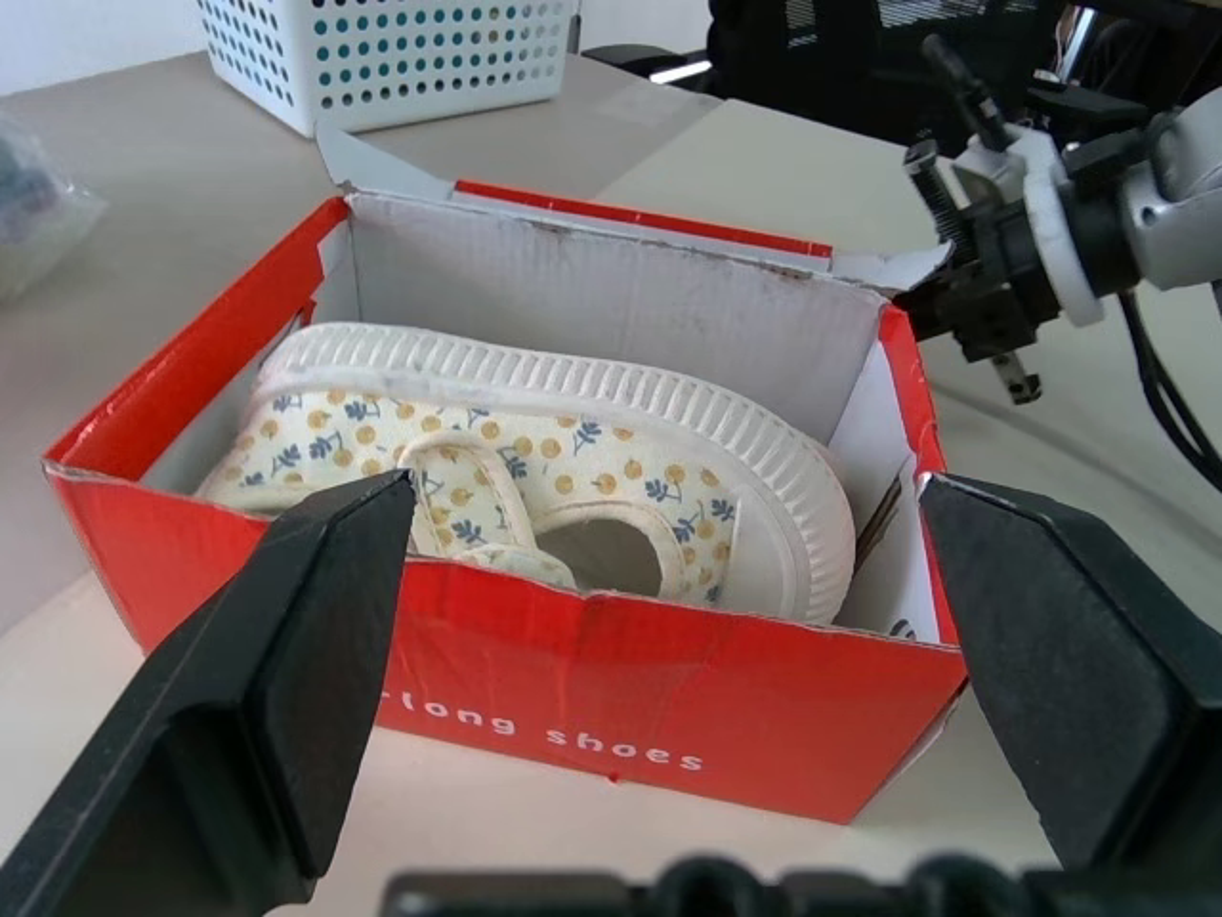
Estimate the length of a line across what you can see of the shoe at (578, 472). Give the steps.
Physical span ≈ 16.6 cm
Endpoints: (244, 417), (851, 517)
Span in the image = sqrt((851 - 244)^2 + (517 - 417)^2) = 615 px
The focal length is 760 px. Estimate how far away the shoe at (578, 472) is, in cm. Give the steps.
Depth = focal length * physical span / span in the image = 760 * 16.6 / 615 = 20.5 cm
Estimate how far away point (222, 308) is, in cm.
20.6
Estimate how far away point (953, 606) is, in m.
0.093
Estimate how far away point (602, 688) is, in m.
0.166
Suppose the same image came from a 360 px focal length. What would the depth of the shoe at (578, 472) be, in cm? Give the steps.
Depth = focal length * physical span / span in the image = 360 * 16.6 / 615 = 9.7 cm
